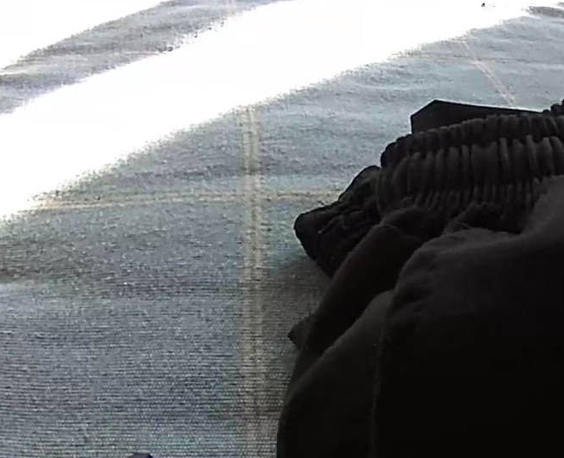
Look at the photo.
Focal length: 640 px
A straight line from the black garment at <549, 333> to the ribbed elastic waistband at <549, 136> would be 3.9 inches long.
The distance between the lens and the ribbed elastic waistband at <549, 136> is 7.7 inches.
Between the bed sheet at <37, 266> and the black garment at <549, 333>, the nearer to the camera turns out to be the black garment.
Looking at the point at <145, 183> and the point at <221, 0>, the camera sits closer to the point at <145, 183>.
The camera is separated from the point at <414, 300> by 5.1 inches.
